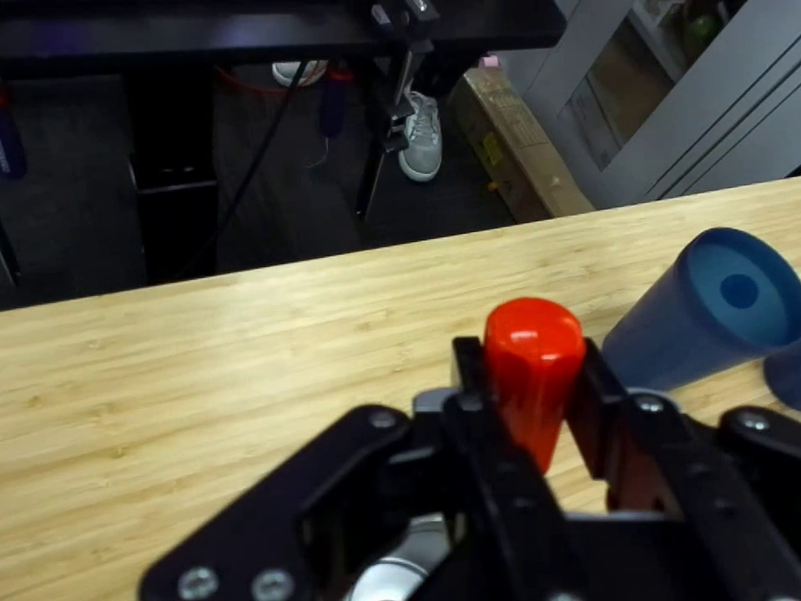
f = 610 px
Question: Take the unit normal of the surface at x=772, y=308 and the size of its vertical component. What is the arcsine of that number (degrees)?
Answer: 82 deg

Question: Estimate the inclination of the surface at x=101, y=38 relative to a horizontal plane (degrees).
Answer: 3 deg

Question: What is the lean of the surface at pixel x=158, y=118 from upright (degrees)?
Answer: 0 deg

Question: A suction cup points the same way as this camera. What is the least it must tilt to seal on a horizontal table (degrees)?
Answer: 33 deg

